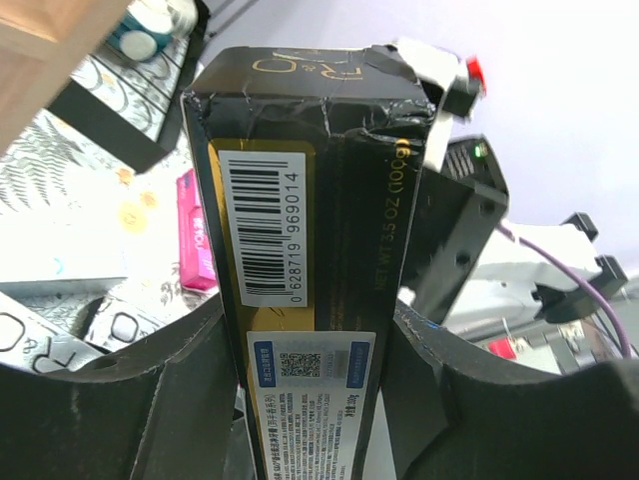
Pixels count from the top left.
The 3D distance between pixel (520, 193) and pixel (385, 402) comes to 63.7 cm.
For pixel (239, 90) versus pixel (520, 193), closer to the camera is pixel (239, 90).
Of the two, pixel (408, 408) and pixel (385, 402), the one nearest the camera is pixel (408, 408).
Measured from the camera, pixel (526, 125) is 60.9 cm away.
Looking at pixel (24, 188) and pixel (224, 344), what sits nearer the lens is pixel (224, 344).
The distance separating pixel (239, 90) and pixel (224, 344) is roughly 6.8 cm.
